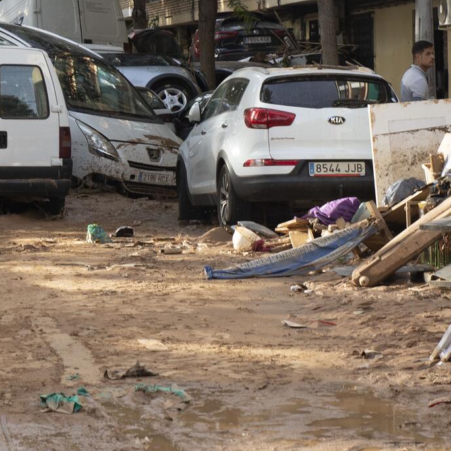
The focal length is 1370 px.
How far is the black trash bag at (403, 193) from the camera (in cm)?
1158.6
